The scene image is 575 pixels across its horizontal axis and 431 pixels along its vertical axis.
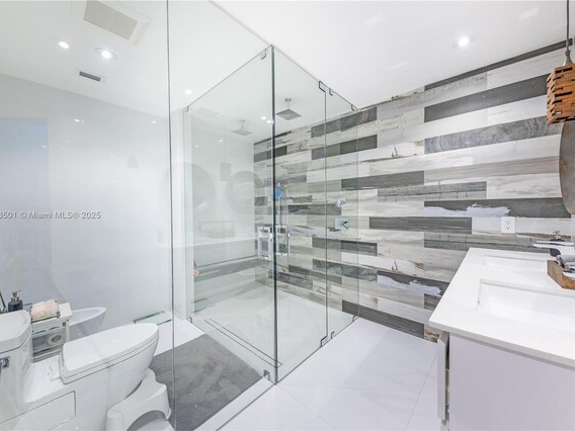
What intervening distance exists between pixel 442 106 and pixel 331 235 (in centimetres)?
170

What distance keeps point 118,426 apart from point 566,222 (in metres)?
3.06

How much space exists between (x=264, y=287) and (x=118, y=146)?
1.76 m

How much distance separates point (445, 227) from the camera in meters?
2.04

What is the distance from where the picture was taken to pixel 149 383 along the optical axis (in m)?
1.54

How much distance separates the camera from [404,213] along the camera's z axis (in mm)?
2296

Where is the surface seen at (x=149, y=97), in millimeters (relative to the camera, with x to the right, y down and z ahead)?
(-1129, -969, 1948)

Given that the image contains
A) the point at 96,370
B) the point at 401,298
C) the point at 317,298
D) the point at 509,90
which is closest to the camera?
the point at 96,370

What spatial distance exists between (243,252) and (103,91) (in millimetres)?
1807

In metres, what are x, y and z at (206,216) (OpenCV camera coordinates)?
(-0.88, 0.00, 2.56)

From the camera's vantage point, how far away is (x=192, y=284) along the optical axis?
8.42 ft

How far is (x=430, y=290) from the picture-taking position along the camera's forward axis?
2.15m

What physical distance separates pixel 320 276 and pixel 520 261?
1.91 m

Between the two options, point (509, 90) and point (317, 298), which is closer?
point (509, 90)

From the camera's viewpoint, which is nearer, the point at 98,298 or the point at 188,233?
the point at 98,298

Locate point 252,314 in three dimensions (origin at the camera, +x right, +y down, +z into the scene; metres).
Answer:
(-0.35, 1.00, 2.37)

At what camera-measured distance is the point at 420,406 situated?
151 cm

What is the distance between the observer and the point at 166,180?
2.28m

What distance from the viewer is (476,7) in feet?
4.39

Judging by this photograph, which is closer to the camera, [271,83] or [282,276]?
[271,83]

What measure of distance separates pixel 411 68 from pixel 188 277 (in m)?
2.92

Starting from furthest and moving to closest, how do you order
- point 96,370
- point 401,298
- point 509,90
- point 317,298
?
point 317,298, point 401,298, point 509,90, point 96,370

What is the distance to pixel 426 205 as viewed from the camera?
2149 millimetres
